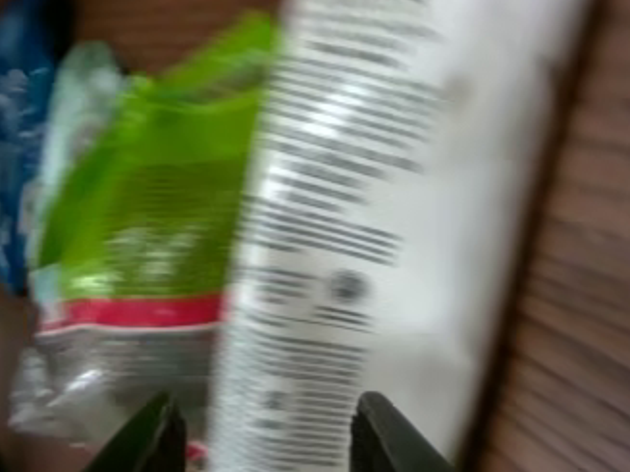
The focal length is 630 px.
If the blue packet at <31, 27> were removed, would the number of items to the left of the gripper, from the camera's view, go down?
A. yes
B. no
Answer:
A
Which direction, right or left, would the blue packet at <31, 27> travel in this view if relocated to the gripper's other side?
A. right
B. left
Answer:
A
